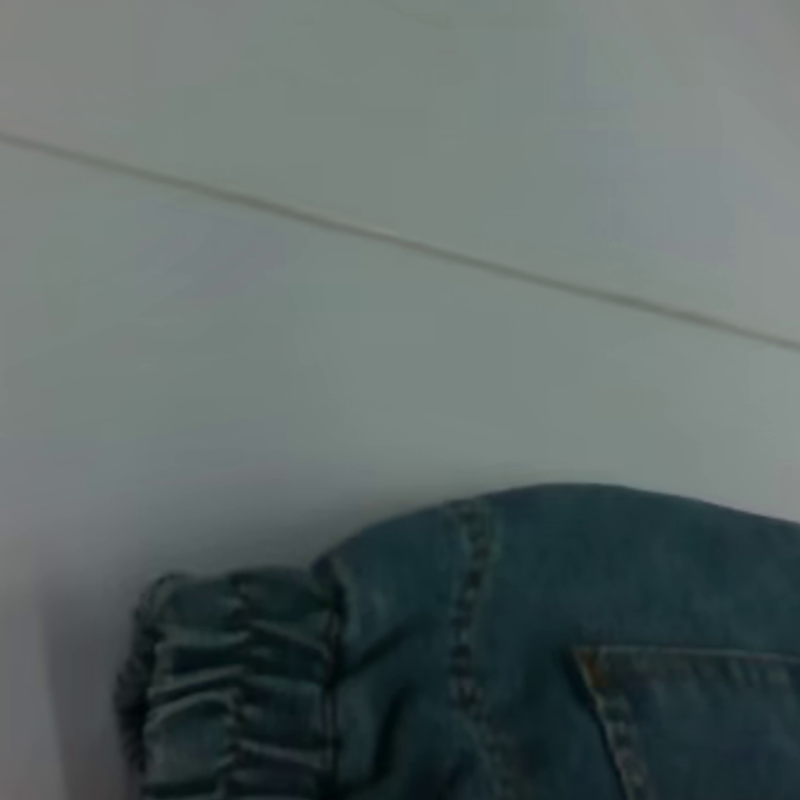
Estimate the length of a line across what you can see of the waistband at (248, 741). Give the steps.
True size ~ 3.8 cm
Edge pixels: (125, 741), (331, 741)
Size in the image = 331 - 125 = 206 px
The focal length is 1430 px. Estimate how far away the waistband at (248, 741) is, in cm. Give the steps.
Distance from the camera = focal length * true size / size in the image = 1430 * 3.8 / 206 = 26.4 cm
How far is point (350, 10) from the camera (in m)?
0.48
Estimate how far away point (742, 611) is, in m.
0.37
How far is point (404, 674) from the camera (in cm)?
28.6
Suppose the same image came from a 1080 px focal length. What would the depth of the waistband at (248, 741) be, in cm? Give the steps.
Distance from the camera = focal length * true size / size in the image = 1080 * 3.8 / 206 = 19.9 cm
